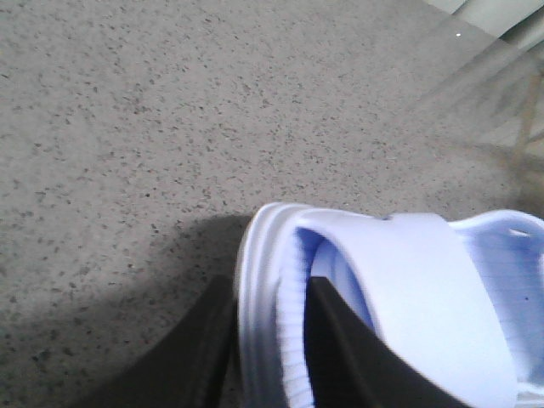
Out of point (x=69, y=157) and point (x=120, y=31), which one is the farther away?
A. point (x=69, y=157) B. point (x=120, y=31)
B. point (x=120, y=31)
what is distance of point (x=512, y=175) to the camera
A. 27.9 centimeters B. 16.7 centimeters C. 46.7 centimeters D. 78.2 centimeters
C. 46.7 centimeters
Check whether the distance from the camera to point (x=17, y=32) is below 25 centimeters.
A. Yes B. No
A. Yes
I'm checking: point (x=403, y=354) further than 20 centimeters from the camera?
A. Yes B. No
B. No
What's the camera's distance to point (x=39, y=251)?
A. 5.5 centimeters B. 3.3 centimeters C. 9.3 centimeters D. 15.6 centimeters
D. 15.6 centimeters
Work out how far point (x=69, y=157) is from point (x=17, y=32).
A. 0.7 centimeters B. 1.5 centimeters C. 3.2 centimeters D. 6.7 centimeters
D. 6.7 centimeters
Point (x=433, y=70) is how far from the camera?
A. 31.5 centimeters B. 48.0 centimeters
B. 48.0 centimeters
